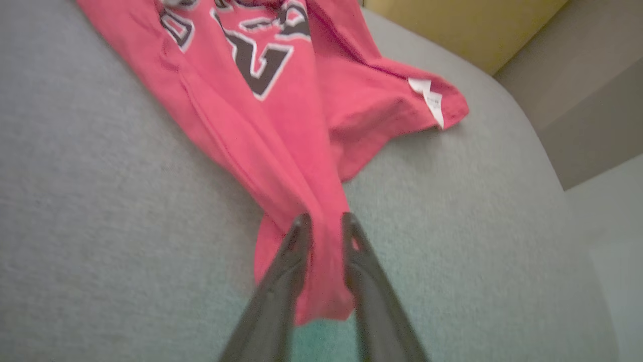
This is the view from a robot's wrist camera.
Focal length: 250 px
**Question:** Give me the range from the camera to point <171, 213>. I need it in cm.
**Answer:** 13.4 centimetres

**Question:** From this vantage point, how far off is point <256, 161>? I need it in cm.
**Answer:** 13.0 centimetres

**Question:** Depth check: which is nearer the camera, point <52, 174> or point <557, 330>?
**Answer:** point <52, 174>

